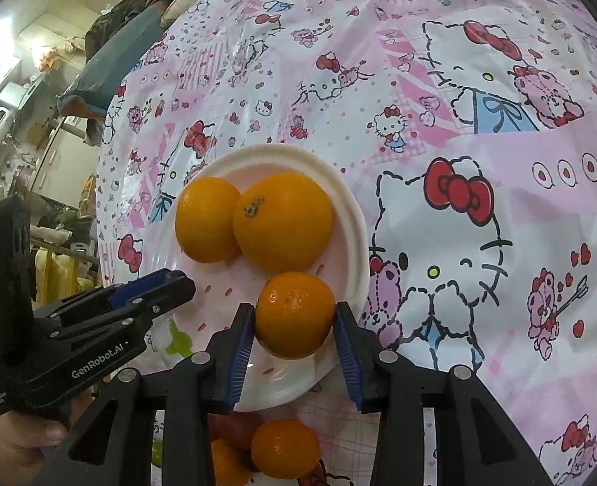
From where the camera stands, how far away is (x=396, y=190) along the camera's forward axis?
0.470 feet

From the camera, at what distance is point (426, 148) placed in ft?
0.45

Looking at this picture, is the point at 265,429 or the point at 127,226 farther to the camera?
the point at 127,226

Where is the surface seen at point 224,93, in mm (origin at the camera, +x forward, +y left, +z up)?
(271, 92, 188)

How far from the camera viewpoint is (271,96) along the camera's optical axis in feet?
0.72

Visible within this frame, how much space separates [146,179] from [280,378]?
0.29 metres

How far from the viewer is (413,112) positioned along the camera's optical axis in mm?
146

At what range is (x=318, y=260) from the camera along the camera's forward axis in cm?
16.7

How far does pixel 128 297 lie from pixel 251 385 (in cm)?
11.0

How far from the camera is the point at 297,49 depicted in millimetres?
223

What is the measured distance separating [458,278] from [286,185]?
0.10 metres

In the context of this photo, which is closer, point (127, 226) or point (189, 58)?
point (127, 226)

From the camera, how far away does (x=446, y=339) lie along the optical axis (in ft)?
0.35

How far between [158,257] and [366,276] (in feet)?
0.63

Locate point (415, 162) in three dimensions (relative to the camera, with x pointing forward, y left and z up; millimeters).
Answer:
(139, -72, 49)

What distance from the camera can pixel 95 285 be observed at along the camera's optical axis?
137.4 cm

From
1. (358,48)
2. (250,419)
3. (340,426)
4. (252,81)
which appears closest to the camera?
(340,426)

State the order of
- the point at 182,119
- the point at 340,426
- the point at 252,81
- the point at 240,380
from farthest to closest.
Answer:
1. the point at 182,119
2. the point at 252,81
3. the point at 340,426
4. the point at 240,380

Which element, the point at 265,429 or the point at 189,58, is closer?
the point at 265,429

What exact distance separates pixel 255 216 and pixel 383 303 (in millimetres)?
85

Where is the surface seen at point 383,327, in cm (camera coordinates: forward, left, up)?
(12.4, -4.5, -4.4)

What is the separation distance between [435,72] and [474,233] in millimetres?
127

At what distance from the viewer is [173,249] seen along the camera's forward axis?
223 mm
